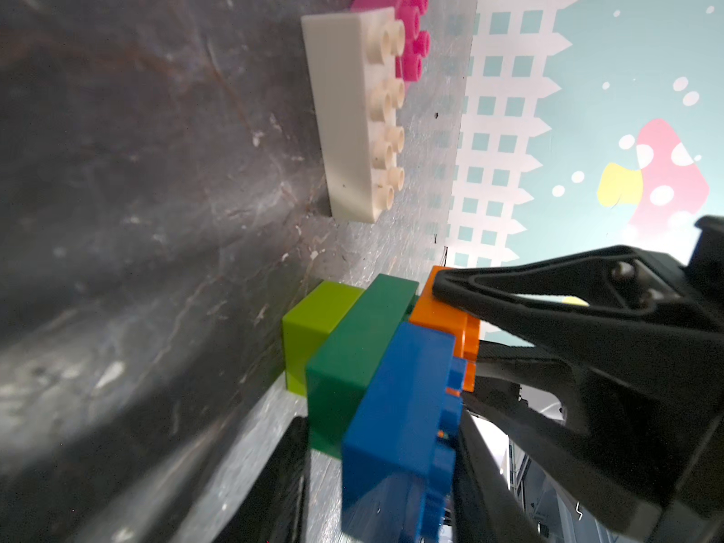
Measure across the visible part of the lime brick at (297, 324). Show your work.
Real size ≈ 1.7 cm
Edges: (283, 316), (325, 339)
Size in pixels = sqrt((325 - 283)^2 + (339 - 316)^2) = 48 px
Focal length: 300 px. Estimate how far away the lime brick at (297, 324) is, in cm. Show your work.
Depth = focal length * real size / size in pixels = 300 * 1.7 / 48 = 10.6 cm
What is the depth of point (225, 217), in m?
0.074
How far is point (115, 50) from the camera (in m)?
0.047
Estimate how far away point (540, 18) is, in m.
0.495
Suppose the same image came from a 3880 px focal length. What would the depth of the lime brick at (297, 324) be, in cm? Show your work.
Depth = focal length * real size / size in pixels = 3880 * 1.7 / 48 = 137.4 cm
